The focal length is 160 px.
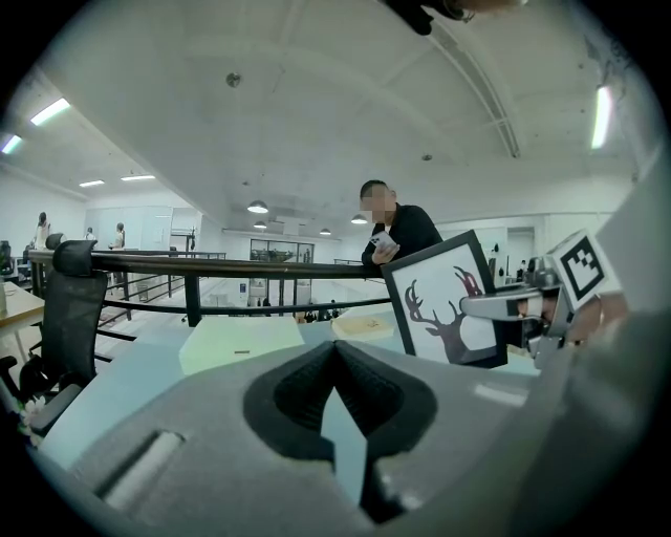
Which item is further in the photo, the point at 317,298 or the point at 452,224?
the point at 317,298

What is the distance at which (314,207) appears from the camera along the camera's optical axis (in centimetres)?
593.4

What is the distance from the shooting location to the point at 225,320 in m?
0.452

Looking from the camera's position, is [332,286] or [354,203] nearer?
[354,203]

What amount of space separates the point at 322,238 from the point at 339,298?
2.763 metres

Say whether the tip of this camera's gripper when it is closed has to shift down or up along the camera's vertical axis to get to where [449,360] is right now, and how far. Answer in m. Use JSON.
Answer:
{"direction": "down", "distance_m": 0.083}

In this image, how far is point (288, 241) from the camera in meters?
6.587

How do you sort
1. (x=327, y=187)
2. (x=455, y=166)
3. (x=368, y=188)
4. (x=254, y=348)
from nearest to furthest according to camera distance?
(x=254, y=348) < (x=368, y=188) < (x=455, y=166) < (x=327, y=187)

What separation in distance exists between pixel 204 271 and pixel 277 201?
17.598 feet

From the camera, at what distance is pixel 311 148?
3086 millimetres

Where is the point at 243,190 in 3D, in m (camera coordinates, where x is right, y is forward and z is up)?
(-2.774, 4.166, 2.275)

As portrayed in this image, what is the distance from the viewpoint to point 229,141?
2.362 metres

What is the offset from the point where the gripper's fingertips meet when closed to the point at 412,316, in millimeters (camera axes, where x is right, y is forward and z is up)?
(112, 116, -26)

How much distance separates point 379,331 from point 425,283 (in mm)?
407

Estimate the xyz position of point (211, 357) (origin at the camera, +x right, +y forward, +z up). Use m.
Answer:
(-0.281, 0.275, -0.209)

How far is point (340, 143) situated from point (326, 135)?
0.358 meters

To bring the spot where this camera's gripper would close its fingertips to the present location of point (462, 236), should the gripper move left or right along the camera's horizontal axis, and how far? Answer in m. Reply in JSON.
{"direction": "right", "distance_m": 0.172}

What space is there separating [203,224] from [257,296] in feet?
12.690

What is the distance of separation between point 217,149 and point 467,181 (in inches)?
246.99

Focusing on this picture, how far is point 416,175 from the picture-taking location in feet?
12.220

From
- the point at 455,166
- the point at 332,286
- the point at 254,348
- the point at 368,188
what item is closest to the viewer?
the point at 254,348

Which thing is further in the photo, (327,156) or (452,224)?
(452,224)

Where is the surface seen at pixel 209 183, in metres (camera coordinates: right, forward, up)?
(-3.494, 3.418, 2.282)

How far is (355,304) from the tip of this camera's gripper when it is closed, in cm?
86.2

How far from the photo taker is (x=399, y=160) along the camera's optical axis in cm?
331.6

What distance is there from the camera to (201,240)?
3.937 m

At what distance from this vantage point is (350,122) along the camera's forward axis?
2.401 meters
